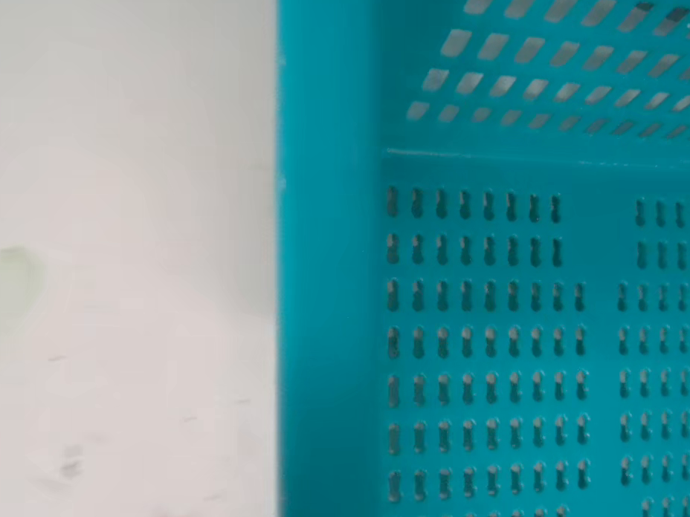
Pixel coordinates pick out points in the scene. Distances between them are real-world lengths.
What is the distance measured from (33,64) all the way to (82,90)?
0.016 metres

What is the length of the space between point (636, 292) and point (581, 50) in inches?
3.50

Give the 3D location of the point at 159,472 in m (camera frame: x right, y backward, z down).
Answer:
(-0.060, -0.155, 0.065)

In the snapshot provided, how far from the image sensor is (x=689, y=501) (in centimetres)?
18.0

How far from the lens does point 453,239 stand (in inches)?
6.53

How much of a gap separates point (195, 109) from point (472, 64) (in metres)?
0.090

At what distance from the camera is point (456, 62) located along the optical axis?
5.33 inches

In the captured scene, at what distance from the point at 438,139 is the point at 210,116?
7.6 cm

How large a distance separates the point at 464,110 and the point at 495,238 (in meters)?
0.041

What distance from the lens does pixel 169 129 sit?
6.57 inches

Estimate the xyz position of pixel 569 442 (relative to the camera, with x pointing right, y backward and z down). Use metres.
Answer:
(0.075, -0.169, 0.058)

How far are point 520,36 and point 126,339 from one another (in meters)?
0.138

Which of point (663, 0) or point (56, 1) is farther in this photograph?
point (56, 1)

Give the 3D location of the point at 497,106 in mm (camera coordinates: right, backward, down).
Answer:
(45, -156, -42)

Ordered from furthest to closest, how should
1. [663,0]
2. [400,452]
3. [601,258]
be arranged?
1. [601,258]
2. [400,452]
3. [663,0]

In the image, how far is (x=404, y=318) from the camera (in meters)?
0.157

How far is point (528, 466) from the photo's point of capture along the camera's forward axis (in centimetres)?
16.4

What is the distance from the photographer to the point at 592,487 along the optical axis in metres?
0.170

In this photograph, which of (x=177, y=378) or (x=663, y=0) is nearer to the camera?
(x=663, y=0)

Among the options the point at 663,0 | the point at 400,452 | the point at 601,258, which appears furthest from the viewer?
the point at 601,258

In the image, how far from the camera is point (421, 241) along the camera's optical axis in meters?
0.163

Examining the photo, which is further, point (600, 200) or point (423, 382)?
point (600, 200)

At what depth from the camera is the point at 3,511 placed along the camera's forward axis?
0.143 meters
